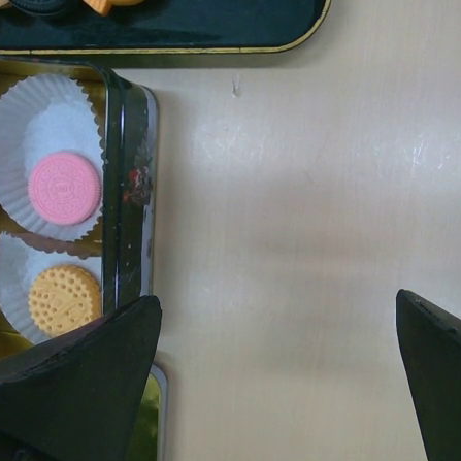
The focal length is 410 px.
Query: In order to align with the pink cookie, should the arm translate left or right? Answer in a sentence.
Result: The side of the gripper that the pink cookie is on is the left.
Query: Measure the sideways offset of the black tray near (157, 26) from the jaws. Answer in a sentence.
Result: I need to move sideways to line up with the black tray near (157, 26), and the move is 0.072 meters to the left.
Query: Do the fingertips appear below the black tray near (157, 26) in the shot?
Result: Yes.
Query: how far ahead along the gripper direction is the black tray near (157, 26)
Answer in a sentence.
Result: The fingertips would draw even with the black tray near (157, 26) after a forward move of 0.171 meters.
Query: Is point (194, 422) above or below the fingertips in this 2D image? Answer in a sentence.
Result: In the 2D image, point (194, 422) is below the fingertips.
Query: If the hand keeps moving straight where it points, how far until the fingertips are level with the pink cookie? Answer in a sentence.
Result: Depth-wise, along the approach, the pink cookie lies in front of the fingers by 0.107 meters.
